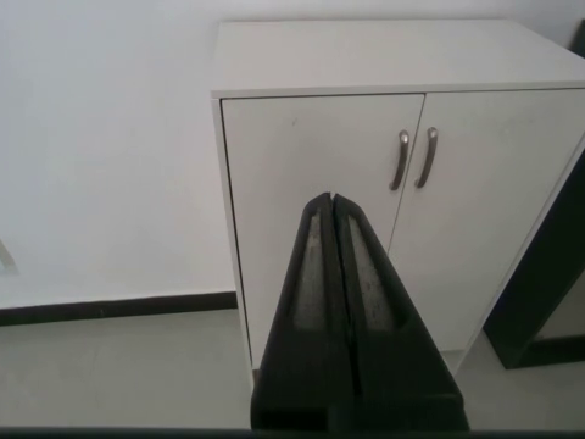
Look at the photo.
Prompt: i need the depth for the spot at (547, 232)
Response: 85.0 cm.

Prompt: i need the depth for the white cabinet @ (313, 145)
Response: 51.4 cm.

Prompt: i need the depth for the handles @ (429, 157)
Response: 54.0 cm.

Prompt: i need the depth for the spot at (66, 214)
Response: 90.3 cm.

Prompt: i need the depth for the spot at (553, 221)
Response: 83.3 cm.

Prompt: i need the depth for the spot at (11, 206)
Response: 87.8 cm.

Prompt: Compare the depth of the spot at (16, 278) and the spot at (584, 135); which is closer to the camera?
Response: The spot at (584, 135).

